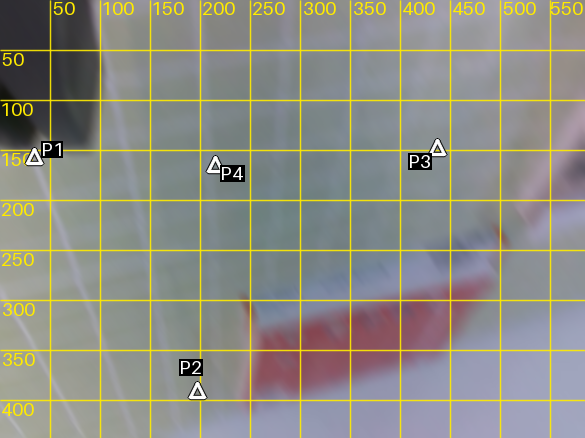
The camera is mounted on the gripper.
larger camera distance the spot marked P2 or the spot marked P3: The spot marked P2.
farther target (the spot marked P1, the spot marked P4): The spot marked P4.
